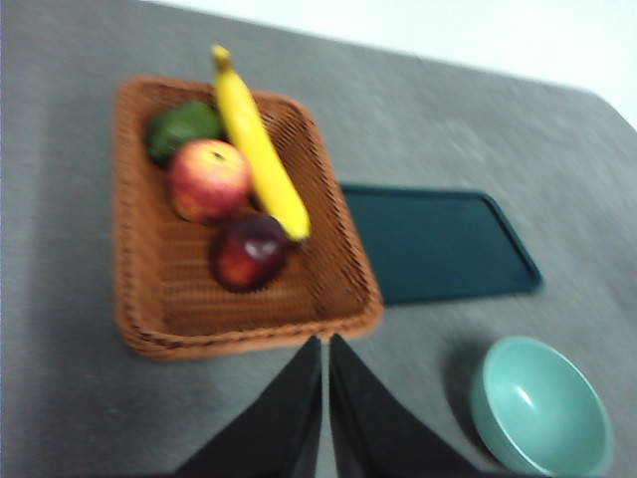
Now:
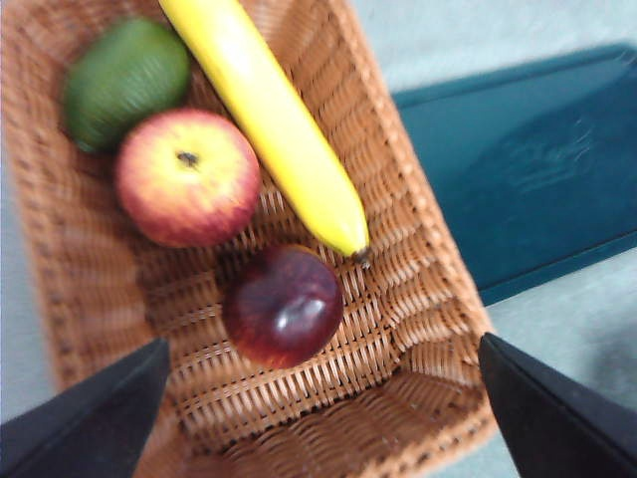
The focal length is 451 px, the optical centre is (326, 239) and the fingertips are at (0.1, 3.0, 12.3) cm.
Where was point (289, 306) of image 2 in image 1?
[256, 240]
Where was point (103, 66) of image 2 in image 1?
[176, 115]
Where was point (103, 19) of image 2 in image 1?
[177, 102]
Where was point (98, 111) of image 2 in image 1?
[169, 134]
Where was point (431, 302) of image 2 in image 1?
[342, 271]
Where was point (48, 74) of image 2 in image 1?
[142, 116]
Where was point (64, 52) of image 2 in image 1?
[153, 109]
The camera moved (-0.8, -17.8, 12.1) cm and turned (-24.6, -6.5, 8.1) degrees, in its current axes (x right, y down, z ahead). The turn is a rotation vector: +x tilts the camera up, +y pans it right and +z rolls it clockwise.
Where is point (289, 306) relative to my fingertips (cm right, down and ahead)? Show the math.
In image 1: (256, 240)
Lens distortion: small
Corrected for the turn = (256, 240) rotated by (24.6, 6.5, -8.1) degrees = (291, 43)
Shift in y = 43 - 306 = -263 px
Pixels from centre = 43 - 239 = -196 px
Depth = (focal length * move down - pixels from centre * move ahead) / shift = (451 * (-17.8) - (-196) * 12.1) / (-263) = (-8027.8 - (-2371.6)) / (-263) = -5656.2 / (-263) = 21.5 cm
Right of the camera = (x - centre x) * depth / focal length = (289 - 326) * 21.5 / 451 = -1.8 cm
Down from the camera = (y - centre y) * depth / focal length = (306 - 239) * 21.5 / 451 = 3.2 cm
Offset = (right, down, depth) - fingertips = (-1.8, 3.2, 21.5) - (0.1, 3.0, 12.3) = (-1.9, 0.2, 9.2) cm
Between the fingers? no
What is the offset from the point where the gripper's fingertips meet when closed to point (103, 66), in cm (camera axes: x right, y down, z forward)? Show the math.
In image 1: (176, 115)
Lens distortion: small
Corrected for the turn = (176, 115) rotated by (24.6, 6.5, -8.1) degrees = (169, -101)
Shift in y = -101 - 66 = -167 px
Pixels from centre = -101 - 239 = -340 px
Depth = (focal length * move down - pixels from centre * move ahead) / shift = (451 * (-17.8) - (-340) * 12.1) / (-167) = (-8027.8 - (-4114)) / (-167) = -3913.8 / (-167) = 23.4 cm
Right of the camera = (x - centre x) * depth / focal length = (103 - 326) * 23.4 / 451 = -11.6 cm
Down from the camera = (y - centre y) * depth / focal length = (66 - 239) * 23.4 / 451 = -9.0 cm
Offset = (right, down, depth) - fingertips = (-11.6, -9.0, 23.4) - (0.1, 3.0, 12.3) = (-11.7, -12.0, 11.1) cm
Between the fingers? no
